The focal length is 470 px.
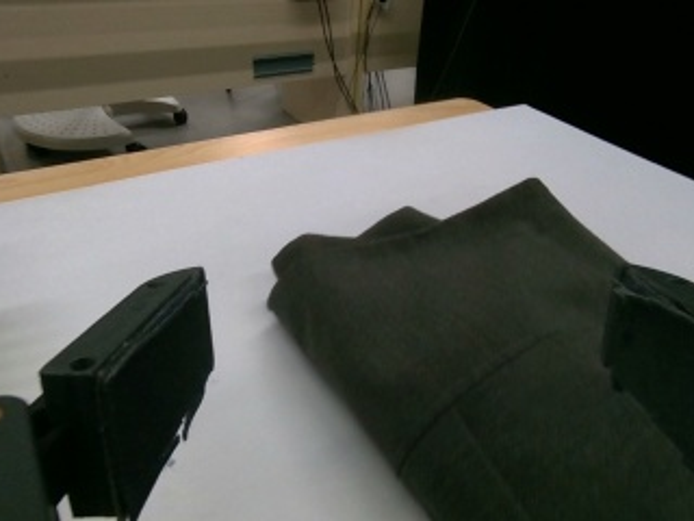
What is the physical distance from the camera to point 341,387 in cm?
22.5

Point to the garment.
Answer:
(482,302)

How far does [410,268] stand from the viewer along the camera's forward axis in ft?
0.87

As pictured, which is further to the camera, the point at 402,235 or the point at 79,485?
the point at 402,235

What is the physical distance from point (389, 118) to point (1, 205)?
0.43 meters

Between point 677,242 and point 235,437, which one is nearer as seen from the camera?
point 235,437

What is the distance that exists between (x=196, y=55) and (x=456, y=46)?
758 mm

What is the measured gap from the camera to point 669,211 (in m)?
0.41

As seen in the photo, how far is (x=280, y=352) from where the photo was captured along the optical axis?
0.27m

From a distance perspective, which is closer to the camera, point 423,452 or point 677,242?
point 423,452

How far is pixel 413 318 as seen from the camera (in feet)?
0.77

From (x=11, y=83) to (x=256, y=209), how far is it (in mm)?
1184

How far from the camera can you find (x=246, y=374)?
253 millimetres

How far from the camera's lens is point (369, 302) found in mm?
240

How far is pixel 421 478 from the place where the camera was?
0.19m

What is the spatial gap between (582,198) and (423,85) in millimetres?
1196

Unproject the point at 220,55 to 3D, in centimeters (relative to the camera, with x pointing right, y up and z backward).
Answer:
(-37.6, 60.9, -140.1)

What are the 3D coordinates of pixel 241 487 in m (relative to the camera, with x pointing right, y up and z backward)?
(-0.046, -0.099, -0.205)
